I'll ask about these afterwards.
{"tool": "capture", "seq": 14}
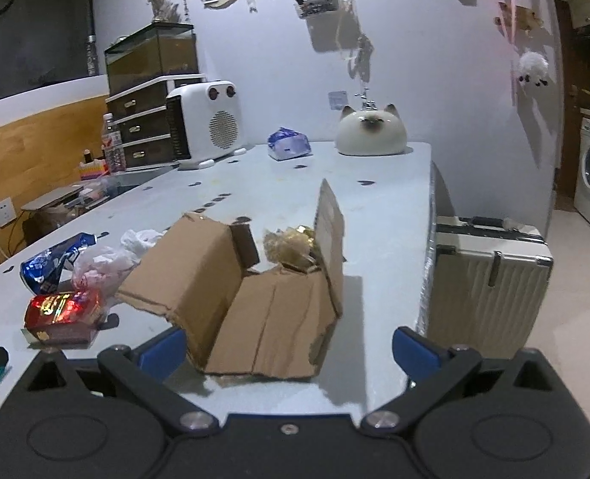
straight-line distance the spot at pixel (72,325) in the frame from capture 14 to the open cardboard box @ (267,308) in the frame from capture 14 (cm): 17
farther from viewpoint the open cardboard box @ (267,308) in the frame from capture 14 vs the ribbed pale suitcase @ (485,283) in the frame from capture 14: ribbed pale suitcase
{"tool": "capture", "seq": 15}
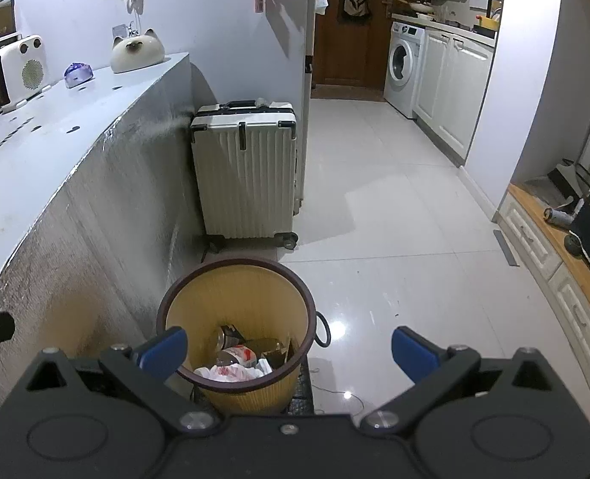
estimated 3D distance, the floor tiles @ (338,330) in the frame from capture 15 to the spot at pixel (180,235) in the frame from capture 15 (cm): 59
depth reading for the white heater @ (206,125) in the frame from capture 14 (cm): 80
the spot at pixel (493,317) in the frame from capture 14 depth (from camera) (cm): 72
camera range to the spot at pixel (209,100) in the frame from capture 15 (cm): 108
